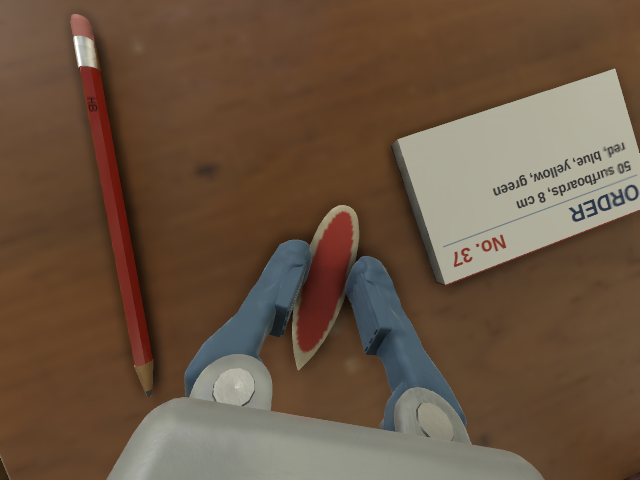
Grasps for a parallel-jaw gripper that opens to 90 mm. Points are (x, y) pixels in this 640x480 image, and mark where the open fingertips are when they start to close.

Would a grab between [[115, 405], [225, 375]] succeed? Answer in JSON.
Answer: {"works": false, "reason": "slips"}

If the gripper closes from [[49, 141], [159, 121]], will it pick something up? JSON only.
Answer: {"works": true}

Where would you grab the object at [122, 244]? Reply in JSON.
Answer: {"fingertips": [[85, 216], [153, 206]]}

